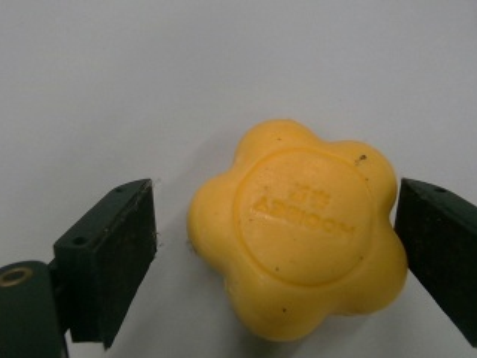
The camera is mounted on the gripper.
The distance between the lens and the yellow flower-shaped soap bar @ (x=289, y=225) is 8 cm.
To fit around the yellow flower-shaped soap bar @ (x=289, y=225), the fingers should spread 6 cm.
